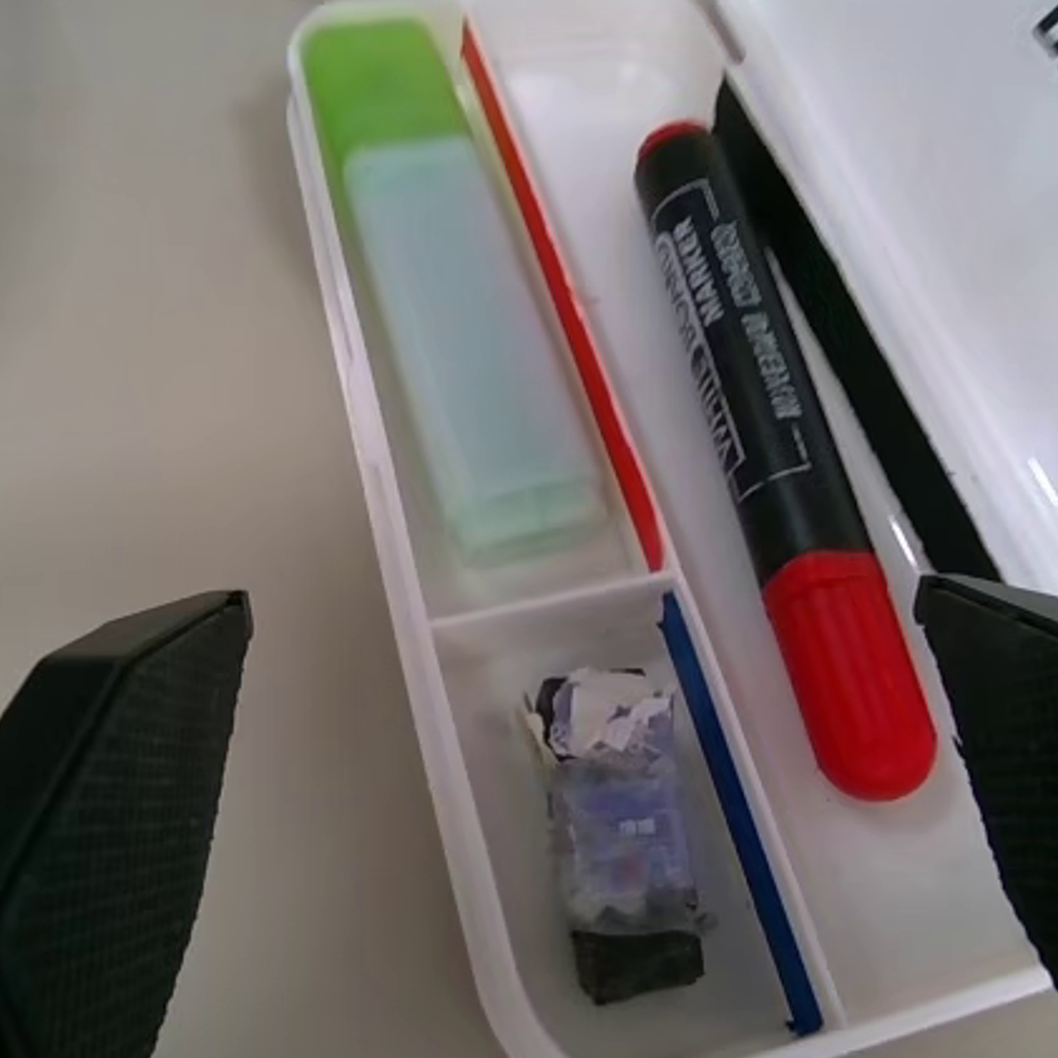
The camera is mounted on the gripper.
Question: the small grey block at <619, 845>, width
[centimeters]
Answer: 1.6 centimeters.

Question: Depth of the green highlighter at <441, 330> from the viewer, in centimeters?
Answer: 15.9 centimeters.

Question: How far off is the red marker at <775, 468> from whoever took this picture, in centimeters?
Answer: 14.7 centimeters.

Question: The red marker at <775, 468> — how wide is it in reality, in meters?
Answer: 0.017 meters.

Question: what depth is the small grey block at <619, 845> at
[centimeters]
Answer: 12.0 centimeters.

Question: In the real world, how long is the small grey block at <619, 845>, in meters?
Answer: 0.039 meters.

